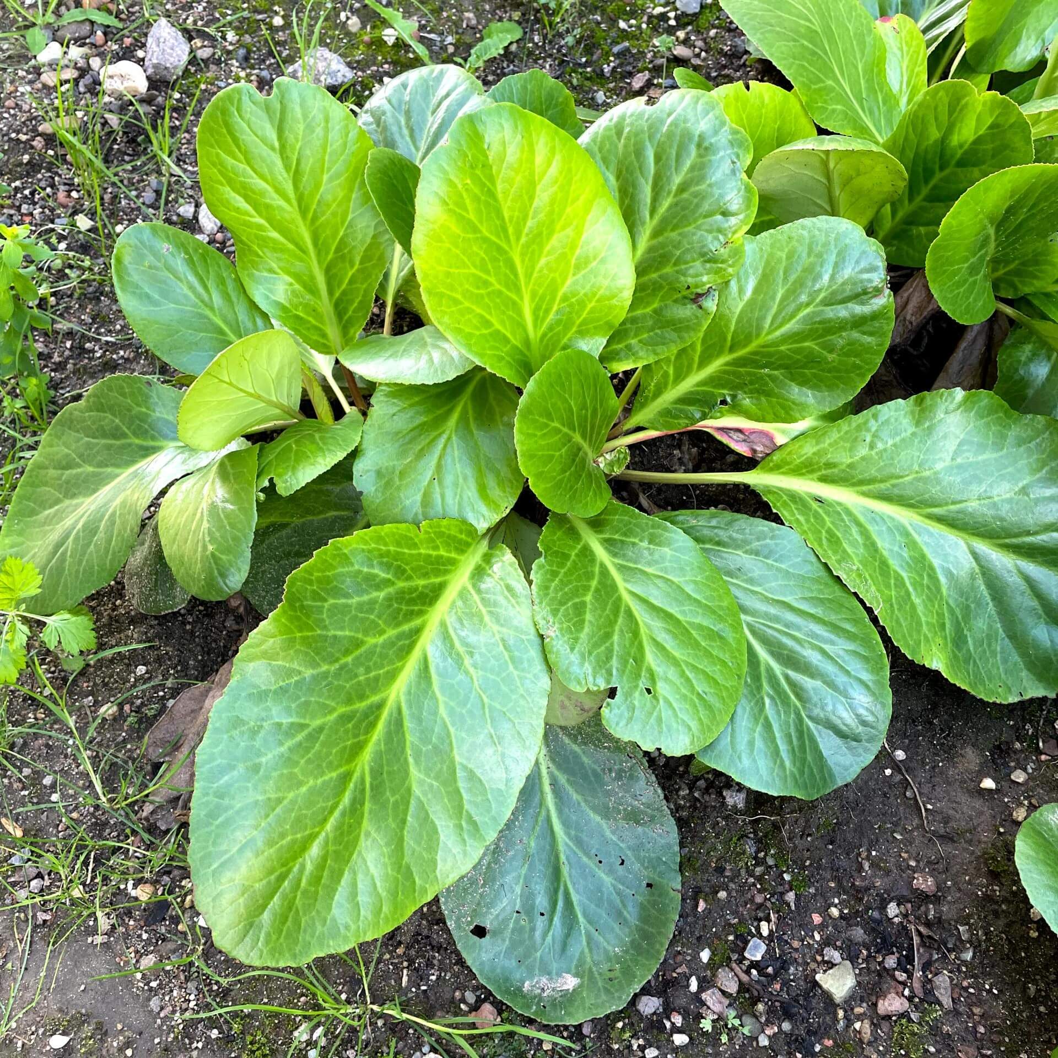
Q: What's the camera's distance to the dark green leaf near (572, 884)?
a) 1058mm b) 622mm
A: b
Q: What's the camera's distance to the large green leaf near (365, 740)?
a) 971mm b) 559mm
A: b
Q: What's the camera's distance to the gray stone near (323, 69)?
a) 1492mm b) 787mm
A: b
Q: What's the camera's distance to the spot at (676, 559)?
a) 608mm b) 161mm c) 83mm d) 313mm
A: a
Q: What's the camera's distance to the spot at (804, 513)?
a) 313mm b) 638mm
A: b
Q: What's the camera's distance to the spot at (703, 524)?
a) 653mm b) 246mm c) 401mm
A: a
